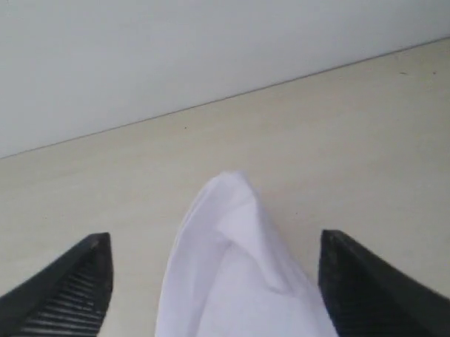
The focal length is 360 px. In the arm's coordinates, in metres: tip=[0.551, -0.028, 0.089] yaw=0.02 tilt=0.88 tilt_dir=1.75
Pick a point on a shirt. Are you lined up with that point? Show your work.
Shirt: pixel (236, 281)
Going straight down, the gripper lands at: (250, 308)
Gap right in the image: about -0.009 m
Gap up in the image: about 0.016 m
Image right, in the arm's axes = (cos(yaw), sin(yaw)) = (cos(0.02), sin(0.02)) = (1.000, 0.020)
Image up, in the arm's axes = (-sin(yaw), cos(yaw)) = (-0.020, 1.000)
Move = gap right * image right + gap up * image up = -0.009 * (1.000, 0.020) + 0.016 * (-0.020, 1.000) = (-0.009, 0.016) m
Target = tip + move = (0.551, -0.028) + (-0.009, 0.016) = (0.542, -0.012) m
Length of the move = sqrt((-0.009)^2 + 0.016^2) = 0.018 m
Lined up (within 0.02 m)? 0.018 < 0.02, so yes
